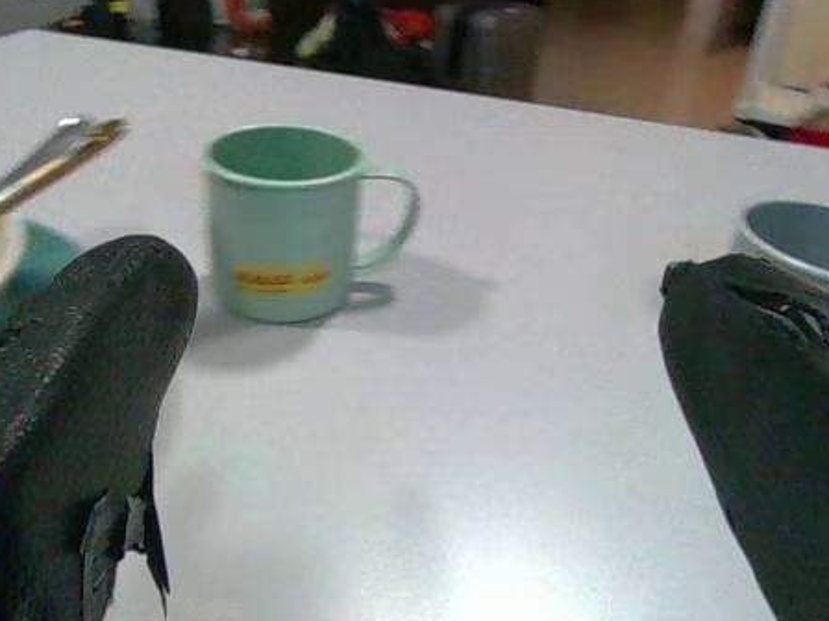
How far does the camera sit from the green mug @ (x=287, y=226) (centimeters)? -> 35.0 centimeters
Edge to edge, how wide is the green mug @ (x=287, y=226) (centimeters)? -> 11.0 centimeters
